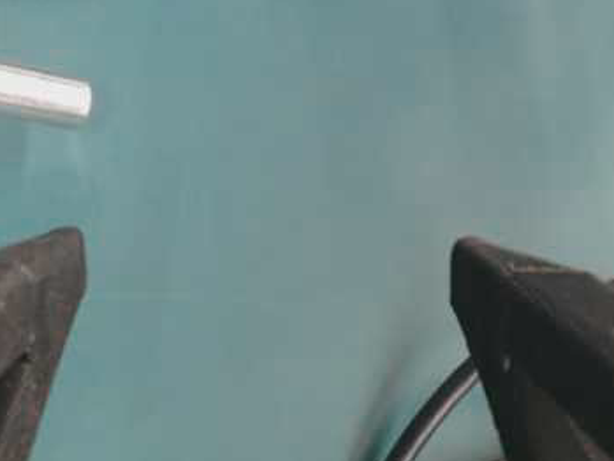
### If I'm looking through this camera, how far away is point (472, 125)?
roughly 31.6 cm

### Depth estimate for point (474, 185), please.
roughly 30.9 cm

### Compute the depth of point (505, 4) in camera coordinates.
roughly 33.7 cm

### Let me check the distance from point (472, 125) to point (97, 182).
roughly 10.9 cm

